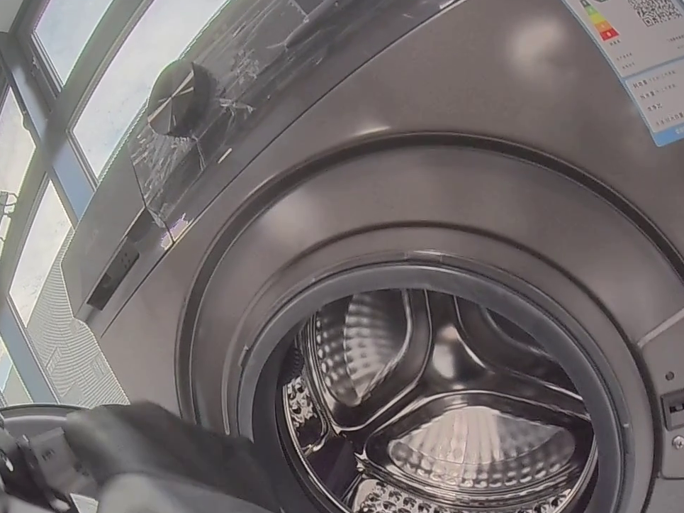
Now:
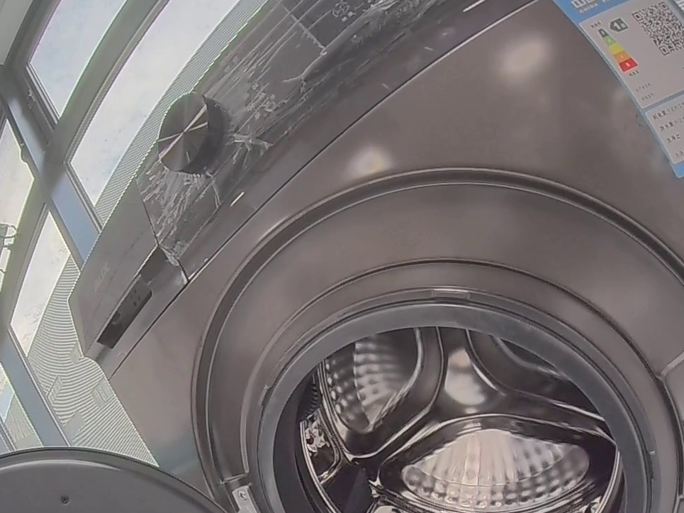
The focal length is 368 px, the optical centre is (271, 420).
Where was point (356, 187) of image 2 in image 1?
[337, 150]
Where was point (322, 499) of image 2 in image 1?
[304, 466]
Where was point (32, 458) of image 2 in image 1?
[18, 413]
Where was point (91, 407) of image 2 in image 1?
[88, 378]
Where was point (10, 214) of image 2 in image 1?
[11, 183]
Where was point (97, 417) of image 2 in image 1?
[93, 387]
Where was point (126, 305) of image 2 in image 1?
[115, 267]
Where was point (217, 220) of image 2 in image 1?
[203, 182]
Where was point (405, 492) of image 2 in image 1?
[391, 466]
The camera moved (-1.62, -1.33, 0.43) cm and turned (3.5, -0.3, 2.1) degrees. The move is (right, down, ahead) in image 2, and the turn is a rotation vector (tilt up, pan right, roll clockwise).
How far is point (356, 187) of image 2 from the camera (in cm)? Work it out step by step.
Match in image 1: (337, 150)
Lens distortion: too large to triangulate
Estimated depth ~ 19.1 cm
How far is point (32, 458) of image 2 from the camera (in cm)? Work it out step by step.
Match in image 1: (18, 413)
Lens distortion: too large to triangulate
Estimated depth ~ 31.3 cm
